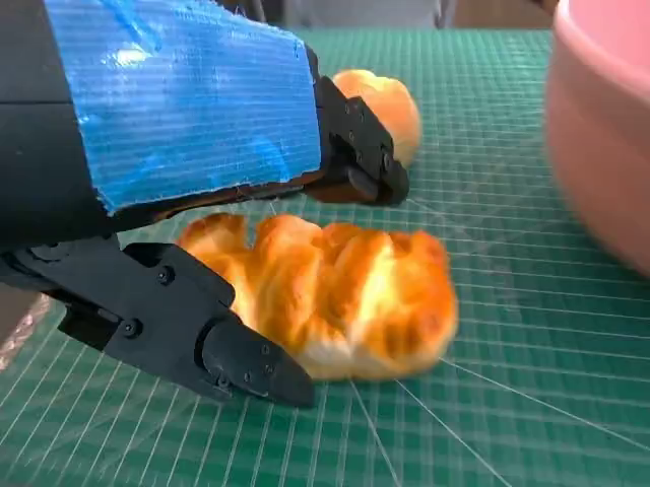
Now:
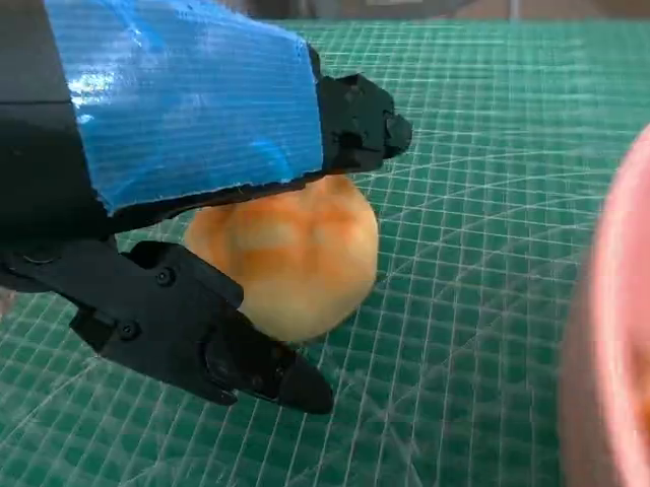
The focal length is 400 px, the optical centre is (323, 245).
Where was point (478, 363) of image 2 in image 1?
[491, 186]
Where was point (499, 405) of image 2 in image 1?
[508, 202]
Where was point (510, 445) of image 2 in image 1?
[520, 219]
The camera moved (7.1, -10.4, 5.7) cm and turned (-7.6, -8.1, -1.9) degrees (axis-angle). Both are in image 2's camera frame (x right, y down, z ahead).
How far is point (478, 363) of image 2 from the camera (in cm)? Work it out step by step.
Match in image 1: (491, 186)
Lens distortion: small
With the camera's turn undone = (491, 186) rotated by (7.6, 8.1, 1.9) degrees = (572, 131)
Disparity in y = 131 - 363 = -232 px
Pixels from centre = 131 - 245 = -114 px
Depth = (focal length * move down - pixels from centre * move ahead) / disparity = (400 * (-10.4) - (-114) * 5.7) / (-232) = (-4160 - (-649.8)) / (-232) = -3510.2 / (-232) = 15.1 cm
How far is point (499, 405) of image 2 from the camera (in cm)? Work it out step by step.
Match in image 1: (508, 202)
Lens distortion: small
With the camera's turn undone = (508, 202) rotated by (7.6, 8.1, 1.9) degrees = (590, 149)
Disparity in y = 149 - 405 = -256 px
Pixels from centre = 149 - 245 = -96 px
Depth = (focal length * move down - pixels from centre * move ahead) / disparity = (400 * (-10.4) - (-96) * 5.7) / (-256) = (-4160 - (-547.2)) / (-256) = -3612.8 / (-256) = 14.1 cm
